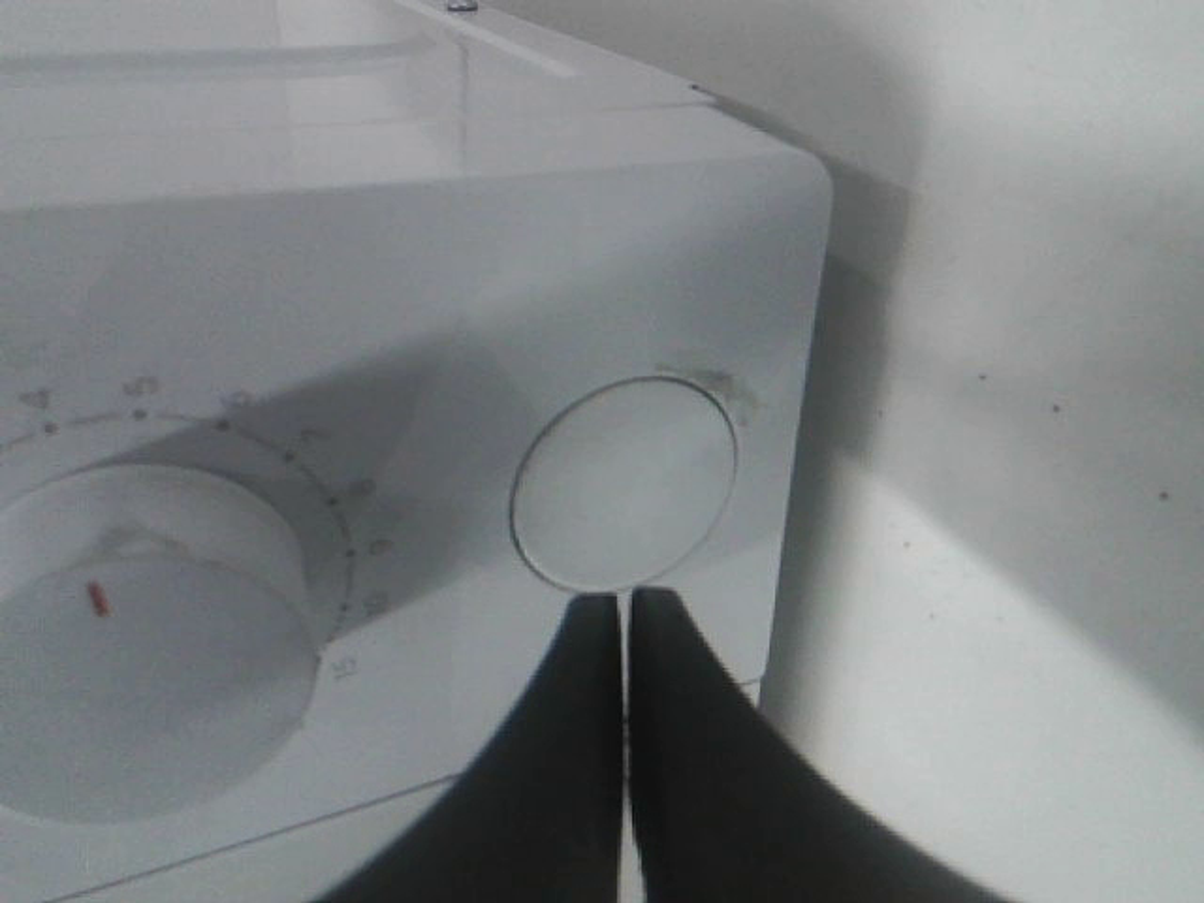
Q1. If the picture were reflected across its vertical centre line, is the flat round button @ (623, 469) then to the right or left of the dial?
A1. left

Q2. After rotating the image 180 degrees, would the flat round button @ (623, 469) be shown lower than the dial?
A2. yes

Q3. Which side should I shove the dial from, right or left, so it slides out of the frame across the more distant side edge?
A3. left

